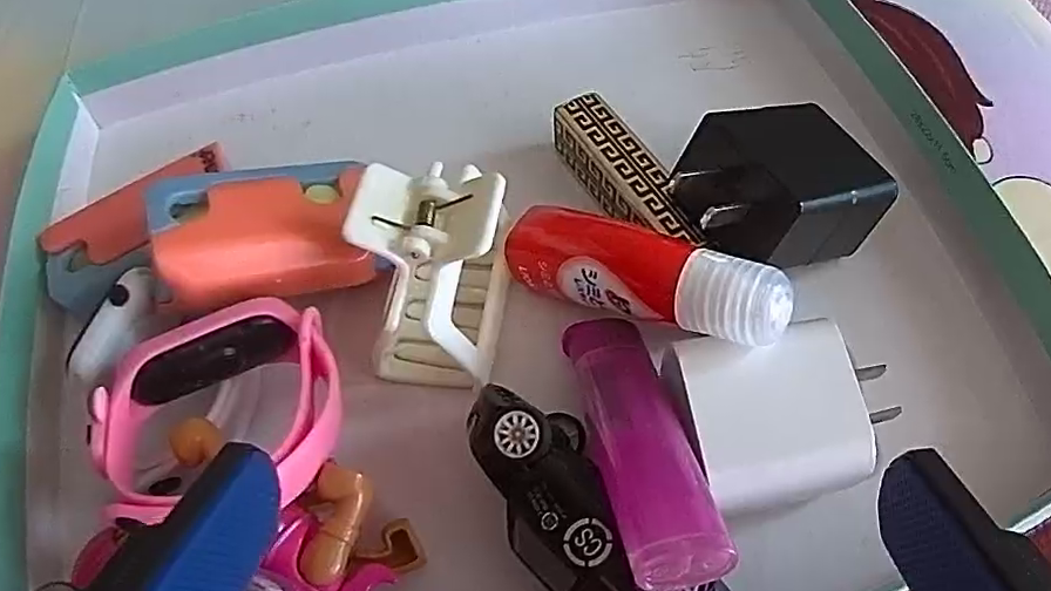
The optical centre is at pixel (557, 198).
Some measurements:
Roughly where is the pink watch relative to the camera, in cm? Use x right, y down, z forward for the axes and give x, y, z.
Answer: -7.5, 2.2, 15.6
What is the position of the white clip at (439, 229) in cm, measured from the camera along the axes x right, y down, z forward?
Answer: -3.0, -0.2, 16.3
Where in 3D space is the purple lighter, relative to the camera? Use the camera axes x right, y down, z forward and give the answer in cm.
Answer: 1.8, 5.3, 12.1
